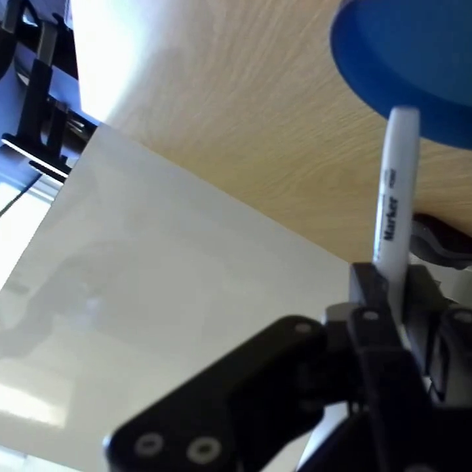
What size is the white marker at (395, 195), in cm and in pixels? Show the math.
Physical span ≈ 5.6 cm
Opposite edges: (387, 282), (405, 107)
Span in pixels = √((405 − 387)² + (282 − 107)²) = 176 px
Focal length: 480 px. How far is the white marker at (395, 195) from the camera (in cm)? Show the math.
Depth = focal length × physical span ÷ span in pixels = 480 × 5.6 ÷ 176 = 15.3 cm
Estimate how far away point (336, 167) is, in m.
0.50
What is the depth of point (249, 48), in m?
0.35
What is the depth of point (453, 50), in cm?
15.5
